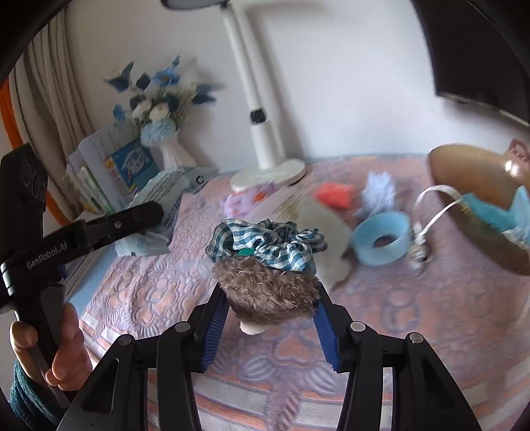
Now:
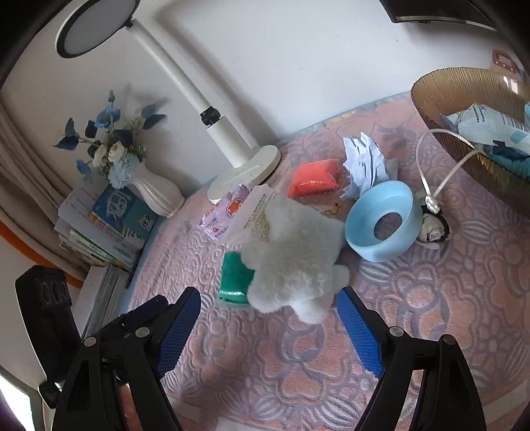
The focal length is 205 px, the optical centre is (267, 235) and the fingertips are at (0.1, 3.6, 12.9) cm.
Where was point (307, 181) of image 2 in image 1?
[328, 196]
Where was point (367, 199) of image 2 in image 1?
[374, 220]
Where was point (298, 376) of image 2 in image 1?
[293, 341]
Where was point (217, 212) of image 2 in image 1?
[243, 197]
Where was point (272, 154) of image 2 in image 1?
[299, 167]
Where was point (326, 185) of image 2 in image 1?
[342, 204]
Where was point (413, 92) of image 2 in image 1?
[429, 155]
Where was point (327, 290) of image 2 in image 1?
[330, 277]
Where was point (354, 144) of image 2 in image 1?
[376, 178]
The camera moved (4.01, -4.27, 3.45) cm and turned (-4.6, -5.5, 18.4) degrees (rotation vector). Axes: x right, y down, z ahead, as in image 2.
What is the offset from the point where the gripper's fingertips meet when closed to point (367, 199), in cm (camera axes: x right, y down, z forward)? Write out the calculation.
Same point in image 1: (374, 220)
Lens distortion: too large to triangulate
Depth ≈ 16.5 cm
Right of the camera ≈ 8.9 cm
Down from the camera ≈ -3.2 cm
Offset = (right, down, depth) − fingertips = (8.9, -3.2, 16.5) − (0.1, 3.6, 12.9) = (8.8, -6.8, 3.6) cm
Is that point where the fingertips would close? no
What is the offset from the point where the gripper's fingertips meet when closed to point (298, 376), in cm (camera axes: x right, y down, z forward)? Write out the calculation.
Same point in image 1: (293, 341)
Lens distortion: too large to triangulate
Depth ≈ 12.9 cm
Right of the camera ≈ 2.4 cm
Down from the camera ≈ 10.9 cm
Offset = (right, down, depth) − fingertips = (2.4, 10.9, 12.9) − (0.1, 3.6, 12.9) = (2.3, 7.3, 0.0) cm
Is that point where the fingertips would close? no
